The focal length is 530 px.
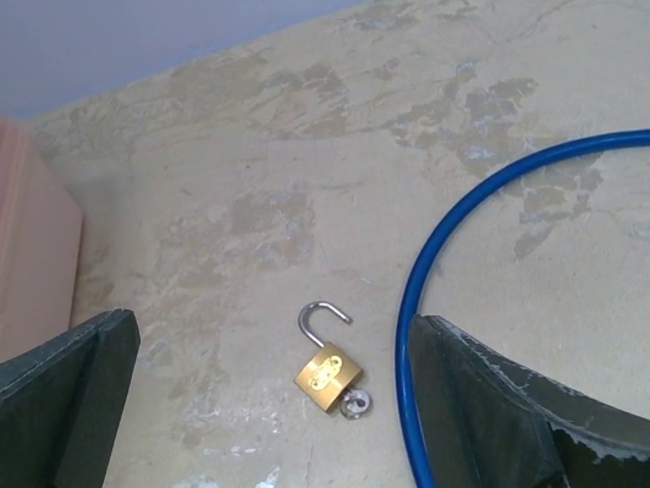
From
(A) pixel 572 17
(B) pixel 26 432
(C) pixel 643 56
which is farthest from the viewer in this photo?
(A) pixel 572 17

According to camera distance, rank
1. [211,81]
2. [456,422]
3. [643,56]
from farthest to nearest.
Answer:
1. [211,81]
2. [643,56]
3. [456,422]

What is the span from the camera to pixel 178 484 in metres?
0.345

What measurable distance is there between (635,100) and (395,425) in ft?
1.019

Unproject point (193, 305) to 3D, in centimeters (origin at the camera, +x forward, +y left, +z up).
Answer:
(41.3, 10.5, -4.8)

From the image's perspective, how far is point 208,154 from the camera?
0.495 meters

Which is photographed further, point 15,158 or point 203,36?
point 203,36

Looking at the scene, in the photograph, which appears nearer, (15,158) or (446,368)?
(446,368)

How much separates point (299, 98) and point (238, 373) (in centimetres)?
27.0

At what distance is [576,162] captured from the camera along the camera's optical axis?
15.79 inches

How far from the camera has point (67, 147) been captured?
1.812ft

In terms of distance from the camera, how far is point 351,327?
37.5cm

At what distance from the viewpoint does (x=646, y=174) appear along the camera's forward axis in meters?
0.383

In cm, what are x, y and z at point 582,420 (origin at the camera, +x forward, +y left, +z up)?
(7.7, -3.7, -2.5)

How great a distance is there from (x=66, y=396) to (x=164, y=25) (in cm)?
53.2

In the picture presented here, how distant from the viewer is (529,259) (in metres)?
0.370

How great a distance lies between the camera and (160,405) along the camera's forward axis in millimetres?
376

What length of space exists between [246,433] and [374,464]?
8.8cm

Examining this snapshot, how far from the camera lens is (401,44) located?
0.511 meters

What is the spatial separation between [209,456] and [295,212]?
198 millimetres

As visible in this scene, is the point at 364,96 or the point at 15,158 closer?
the point at 15,158

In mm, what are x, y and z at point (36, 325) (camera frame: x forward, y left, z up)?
(366, 208, -59)

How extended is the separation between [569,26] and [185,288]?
405 mm
